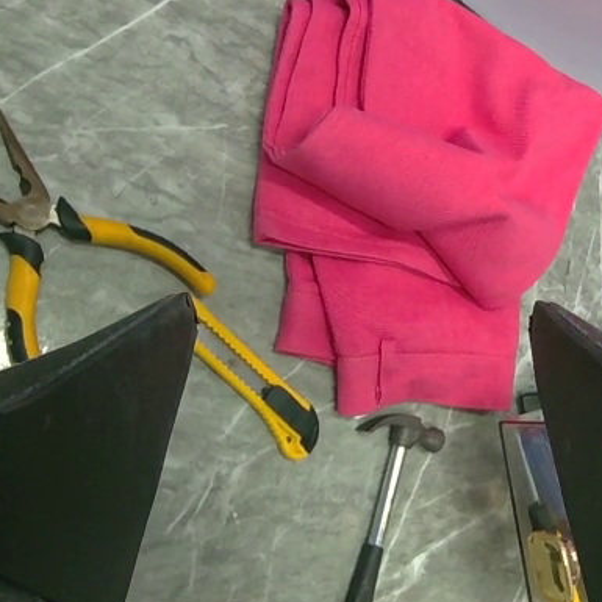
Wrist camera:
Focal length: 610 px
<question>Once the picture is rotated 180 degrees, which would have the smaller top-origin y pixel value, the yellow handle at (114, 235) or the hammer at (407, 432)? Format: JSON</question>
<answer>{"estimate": "the hammer"}</answer>
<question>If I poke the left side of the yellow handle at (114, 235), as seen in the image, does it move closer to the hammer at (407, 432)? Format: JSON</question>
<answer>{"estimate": "yes"}</answer>
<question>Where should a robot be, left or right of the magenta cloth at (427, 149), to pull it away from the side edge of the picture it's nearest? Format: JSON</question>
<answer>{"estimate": "left"}</answer>
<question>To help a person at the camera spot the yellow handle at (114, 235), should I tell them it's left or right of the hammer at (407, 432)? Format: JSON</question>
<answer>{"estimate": "left"}</answer>
